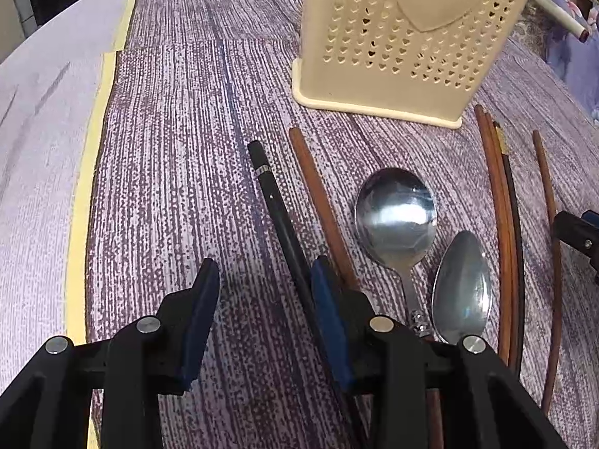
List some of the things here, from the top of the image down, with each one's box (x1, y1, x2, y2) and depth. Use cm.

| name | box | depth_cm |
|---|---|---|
| brown wooden chopstick | [475, 105, 514, 364] | 16.8 |
| black chopstick | [494, 122, 525, 380] | 11.0 |
| brown wooden chopstick | [288, 127, 359, 290] | 13.7 |
| metal spoon | [354, 168, 437, 336] | 13.3 |
| metal spoon | [431, 230, 492, 345] | 11.3 |

